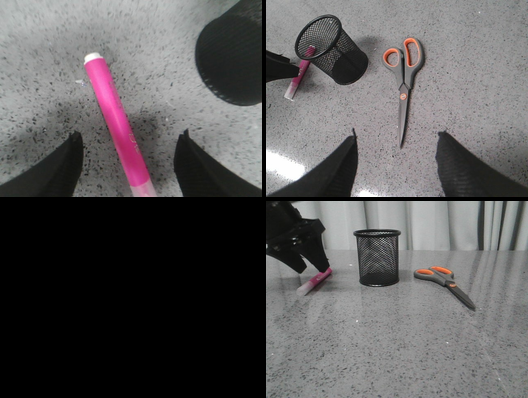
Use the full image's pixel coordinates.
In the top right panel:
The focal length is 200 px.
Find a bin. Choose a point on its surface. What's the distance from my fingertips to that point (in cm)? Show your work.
Where the fingertips would meet: at (399, 148), depth ≈ 11.7 cm
Bin: at (333, 49), depth ≈ 31.2 cm
Ahead = object depth - fingertip depth = 31.2 - 11.7 = 19.5 cm
Right of the fingertips ≈ -10.1 cm
Down from the fingertips ≈ -10.2 cm
Distance = sqrt(ahead^2 + right^2 + down^2) = sqrt(19.5^2 + (-10.1)^2 + (-10.2)^2) = 24.2 cm
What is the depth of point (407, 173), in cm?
27.9
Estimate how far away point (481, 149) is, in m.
0.259
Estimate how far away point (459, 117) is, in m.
0.286
